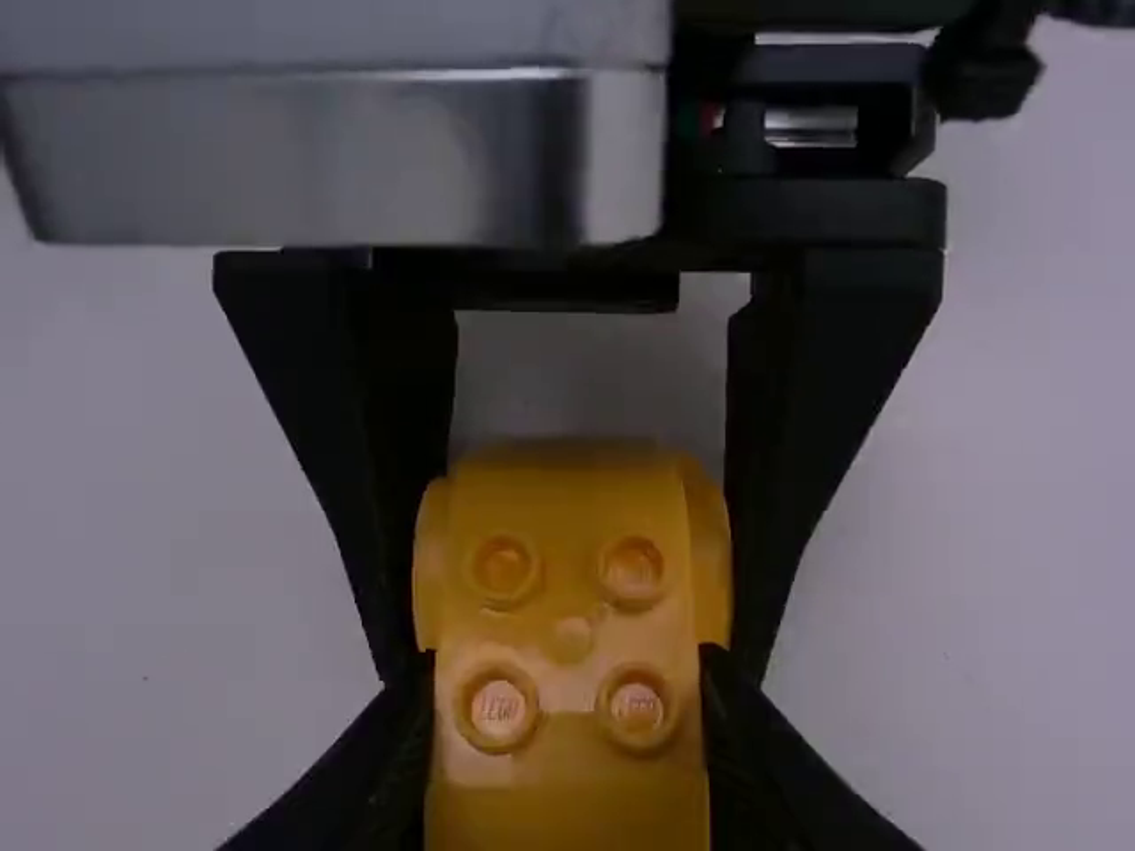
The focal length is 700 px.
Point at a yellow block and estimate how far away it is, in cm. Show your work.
Pixel: (573, 559)
Edges: (421, 646), (697, 646)
Size in the image = 697 - 421 = 276 px
Real size ≈ 3.5 cm
Depth = focal length × real size / size in the image = 700 × 3.5 / 276 = 8.9 cm
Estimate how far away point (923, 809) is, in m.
0.121
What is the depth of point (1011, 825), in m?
0.119
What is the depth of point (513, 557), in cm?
8.9
